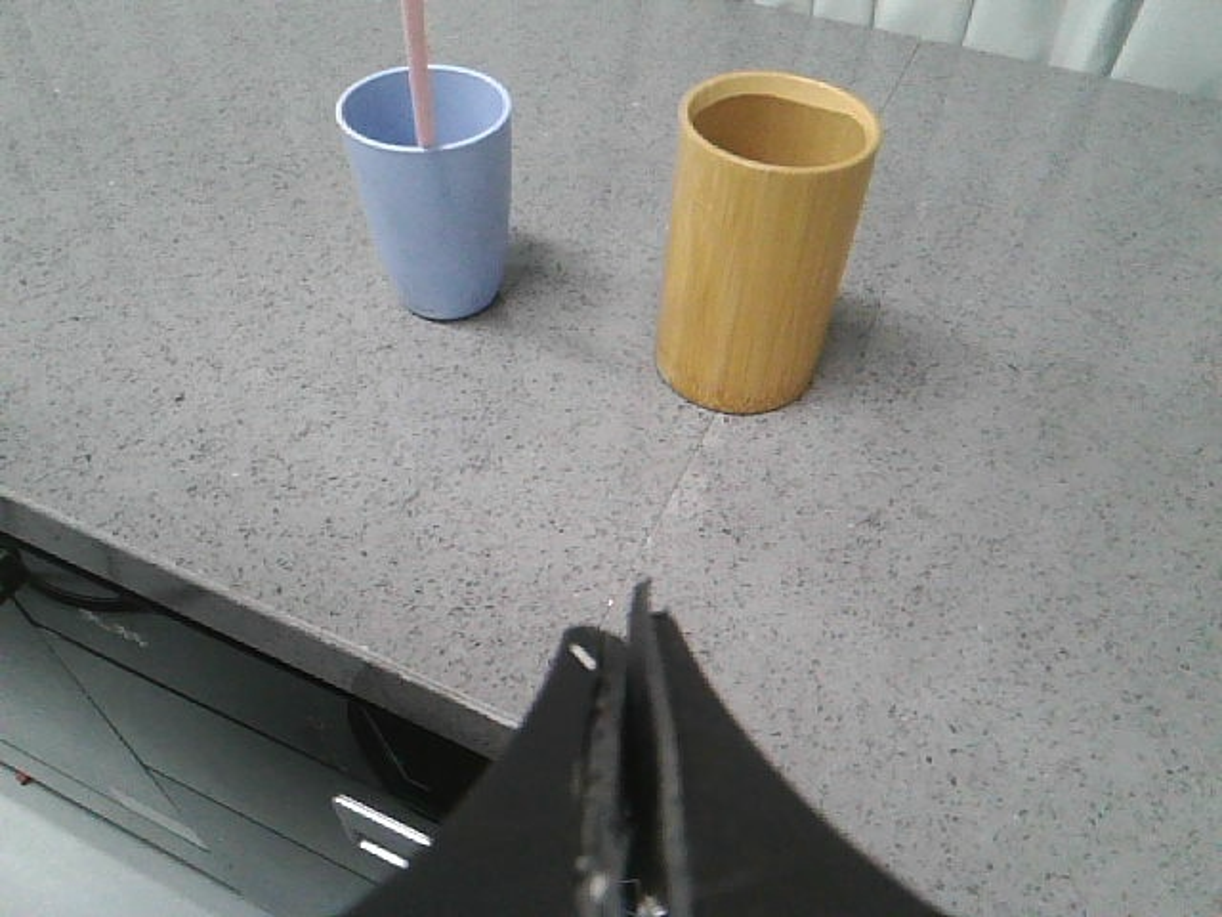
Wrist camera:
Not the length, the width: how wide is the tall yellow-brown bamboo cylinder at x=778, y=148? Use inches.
2.9 in.
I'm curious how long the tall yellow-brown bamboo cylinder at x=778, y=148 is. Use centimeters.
14.8 cm.
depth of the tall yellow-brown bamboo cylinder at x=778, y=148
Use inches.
16.7 in.
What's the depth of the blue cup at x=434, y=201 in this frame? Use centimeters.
42.3 cm.
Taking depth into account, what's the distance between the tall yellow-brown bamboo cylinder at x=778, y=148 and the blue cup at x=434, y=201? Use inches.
6.1 in.
